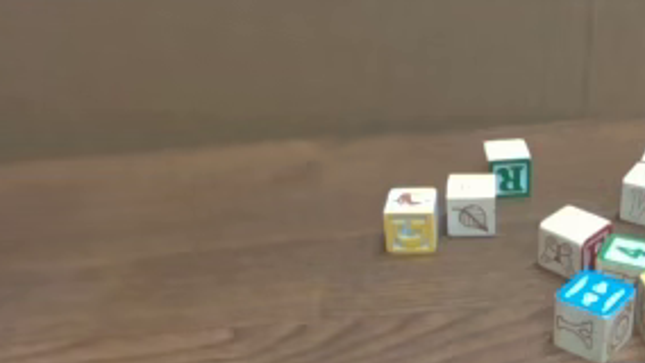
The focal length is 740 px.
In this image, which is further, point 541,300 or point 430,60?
point 430,60

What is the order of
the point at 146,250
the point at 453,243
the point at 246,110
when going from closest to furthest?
the point at 453,243, the point at 146,250, the point at 246,110

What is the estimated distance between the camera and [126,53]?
2.128 ft

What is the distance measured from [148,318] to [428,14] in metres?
0.322

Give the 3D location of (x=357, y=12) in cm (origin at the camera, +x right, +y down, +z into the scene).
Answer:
(3.0, -13.5, 60.3)

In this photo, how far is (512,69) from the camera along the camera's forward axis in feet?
1.983

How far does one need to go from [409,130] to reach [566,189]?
172mm

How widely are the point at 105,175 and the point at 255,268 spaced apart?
207 mm

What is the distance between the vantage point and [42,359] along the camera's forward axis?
410 mm

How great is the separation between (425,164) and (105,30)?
284 mm

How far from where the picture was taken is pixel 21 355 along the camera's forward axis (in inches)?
16.35

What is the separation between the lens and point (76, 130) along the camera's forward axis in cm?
68.9

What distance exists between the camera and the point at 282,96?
644 millimetres

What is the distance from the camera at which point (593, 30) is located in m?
0.581

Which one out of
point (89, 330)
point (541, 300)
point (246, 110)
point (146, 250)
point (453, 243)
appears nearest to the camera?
point (541, 300)

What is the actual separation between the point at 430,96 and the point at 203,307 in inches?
11.31

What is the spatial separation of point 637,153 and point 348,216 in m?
0.231

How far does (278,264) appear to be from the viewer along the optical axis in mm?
463

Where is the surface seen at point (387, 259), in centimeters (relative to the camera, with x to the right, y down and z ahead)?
(4.0, 4.8, 45.1)

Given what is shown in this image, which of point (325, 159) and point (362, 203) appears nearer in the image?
point (362, 203)

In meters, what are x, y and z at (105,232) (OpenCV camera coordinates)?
(-0.143, 0.035, 0.529)

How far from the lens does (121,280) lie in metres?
0.471
